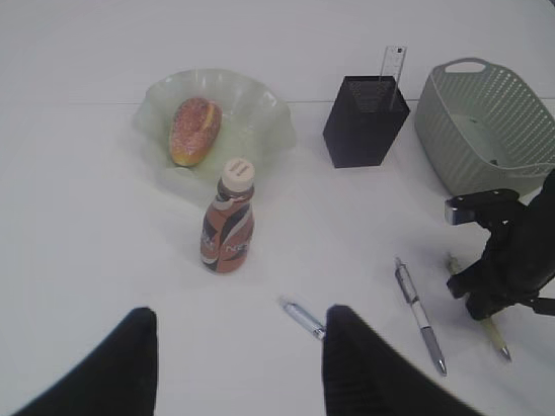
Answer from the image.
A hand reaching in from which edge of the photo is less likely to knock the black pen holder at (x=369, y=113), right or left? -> left
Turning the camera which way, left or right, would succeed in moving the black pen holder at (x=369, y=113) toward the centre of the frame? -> right
